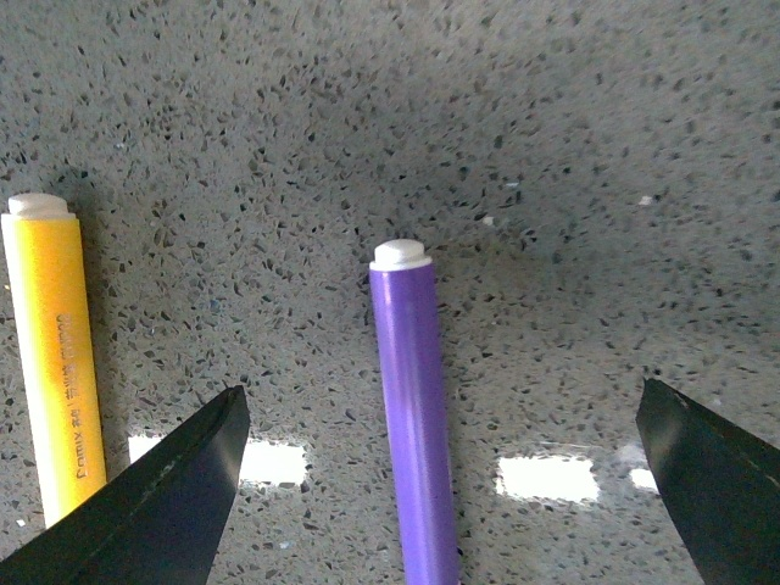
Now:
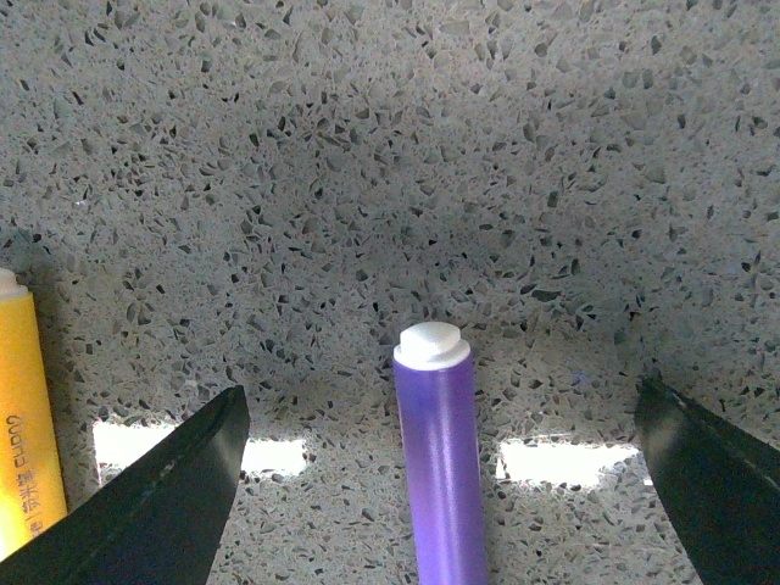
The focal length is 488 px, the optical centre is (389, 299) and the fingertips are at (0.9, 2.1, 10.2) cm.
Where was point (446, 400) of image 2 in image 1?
[411, 299]
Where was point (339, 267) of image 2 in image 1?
[327, 198]
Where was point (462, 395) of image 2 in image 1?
[424, 296]
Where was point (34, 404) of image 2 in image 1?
[77, 309]
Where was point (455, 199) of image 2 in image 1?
[419, 141]
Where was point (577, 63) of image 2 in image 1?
[514, 33]
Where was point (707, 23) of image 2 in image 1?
[615, 2]
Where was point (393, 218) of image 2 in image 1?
[370, 157]
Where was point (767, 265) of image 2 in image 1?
[674, 196]
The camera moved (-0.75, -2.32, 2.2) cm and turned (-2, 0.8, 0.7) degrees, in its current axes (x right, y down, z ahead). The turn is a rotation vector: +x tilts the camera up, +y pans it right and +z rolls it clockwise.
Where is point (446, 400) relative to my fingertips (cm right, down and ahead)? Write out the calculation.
In image 1: (411, 299)
Lens distortion: small
With the camera's turn undone = (411, 299) rotated by (2, -0.8, -0.7) degrees = (404, 282)
Parallax in y = 282 - 400 = -118 px
Pixels from centre = 282 - 299 = -17 px
Depth = (focal length · move down - pixels from centre · move ahead) / parallax = (488 · (-2.32) - (-17) · 2.2) / (-118) = (-1132.16 - (-37.4)) / (-118) = -1094.76 / (-118) = 9.3 cm
Right of the camera = (x - centre x) · depth / focal length = (446 - 389) · 9.3 / 488 = 1.1 cm
Down from the camera = (y - centre y) · depth / focal length = (400 - 299) · 9.3 / 488 = 1.9 cm
From the fingertips = (right, down, depth) - fingertips = (1.1, 1.9, 9.3) - (0.9, 2.1, 10.2) = (0.2, -0.2, -0.9) cm
If I closed now, would that point be between the fingertips? yes
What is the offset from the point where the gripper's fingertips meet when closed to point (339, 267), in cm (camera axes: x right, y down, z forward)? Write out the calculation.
In image 1: (327, 198)
Lens distortion: small
With the camera's turn undone = (327, 198) rotated by (2, -0.8, -0.7) degrees = (318, 181)
Parallax in y = 181 - 267 = -86 px
Pixels from centre = 181 - 299 = -118 px
Depth = (focal length · move down - pixels from centre · move ahead) / parallax = (488 · (-2.32) - (-118) · 2.2) / (-86) = (-1132.16 - (-259.6)) / (-86) = -872.56 / (-86) = 10.1 cm
Right of the camera = (x - centre x) · depth / focal length = (339 - 389) · 10.1 / 488 = -1.0 cm
Down from the camera = (y - centre y) · depth / focal length = (267 - 299) · 10.1 / 488 = -0.7 cm
From the fingertips = (right, down, depth) - fingertips = (-1.0, -0.7, 10.1) - (0.9, 2.1, 10.2) = (-1.9, -2.8, -0.1) cm
If I closed now, would that point be between the fingertips? no
